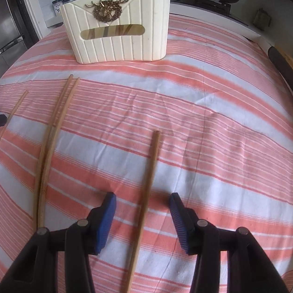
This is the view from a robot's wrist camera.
Tell me the distance from the viewpoint to the point at (192, 273). Report lengths in m. Roughly 0.088 m.
Tell me if the cream utensil holder @ (119, 36) is beyond 0.07 m from the camera. Answer yes or no. Yes.
Which is the closer of the two, the point at (111, 48) or the point at (253, 231)? The point at (253, 231).
Depth reading at the point at (199, 238) in m? Roughly 0.065 m.
please estimate depth for the point at (49, 259)
Report lengths in m. Roughly 0.042 m.
Distance from camera to the point at (32, 89): does it exceed 0.09 m? Answer yes or no. Yes.
